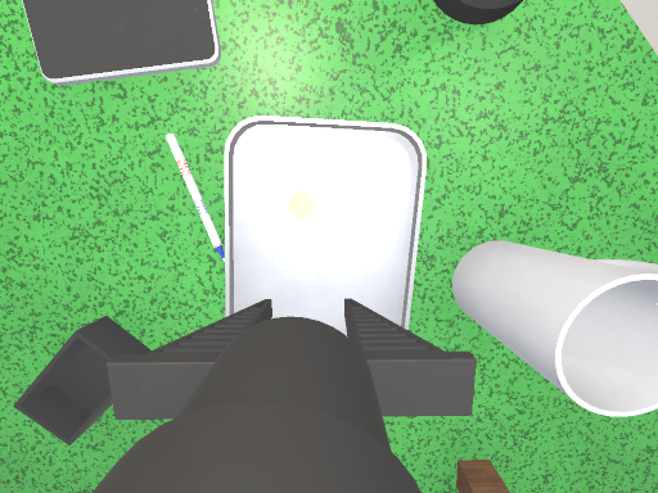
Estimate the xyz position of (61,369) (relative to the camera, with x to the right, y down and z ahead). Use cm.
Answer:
(-25.0, 11.5, 24.4)

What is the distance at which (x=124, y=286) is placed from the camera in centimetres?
24.3

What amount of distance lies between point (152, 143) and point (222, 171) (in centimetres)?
6.3

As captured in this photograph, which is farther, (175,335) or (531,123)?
(175,335)

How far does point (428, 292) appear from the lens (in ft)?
0.797

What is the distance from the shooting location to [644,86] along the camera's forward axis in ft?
0.702

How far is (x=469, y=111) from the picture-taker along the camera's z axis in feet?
0.713

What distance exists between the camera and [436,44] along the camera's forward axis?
0.686ft

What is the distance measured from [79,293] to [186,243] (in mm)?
115

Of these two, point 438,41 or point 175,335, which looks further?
point 175,335

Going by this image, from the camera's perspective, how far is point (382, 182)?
0.734 feet

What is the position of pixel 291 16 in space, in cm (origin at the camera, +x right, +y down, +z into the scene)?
(-3.0, -18.2, 20.6)

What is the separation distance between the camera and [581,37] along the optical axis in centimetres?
20.8

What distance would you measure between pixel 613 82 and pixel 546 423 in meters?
0.318

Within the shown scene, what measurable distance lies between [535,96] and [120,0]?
33.4 centimetres

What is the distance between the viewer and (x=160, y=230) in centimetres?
23.4

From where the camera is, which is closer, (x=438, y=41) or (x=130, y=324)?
(x=438, y=41)
